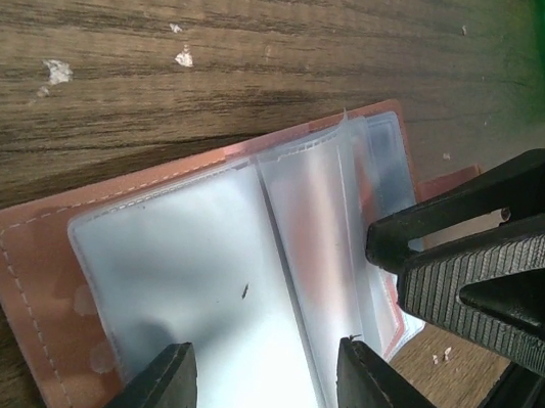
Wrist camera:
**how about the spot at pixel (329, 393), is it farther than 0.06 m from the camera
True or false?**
true

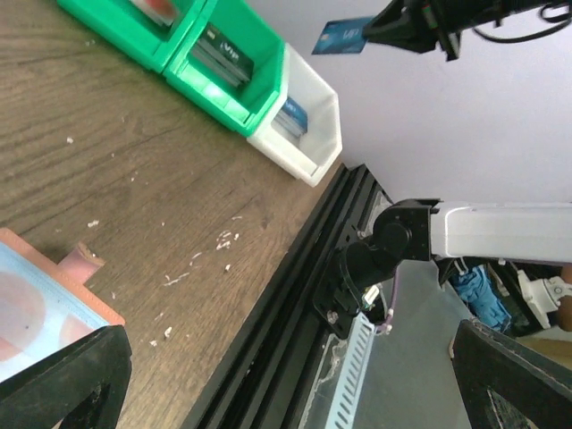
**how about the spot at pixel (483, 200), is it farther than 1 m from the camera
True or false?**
false

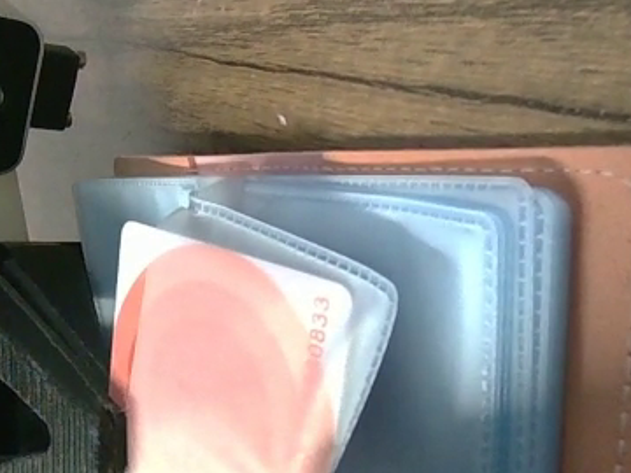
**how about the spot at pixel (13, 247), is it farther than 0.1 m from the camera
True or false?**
true

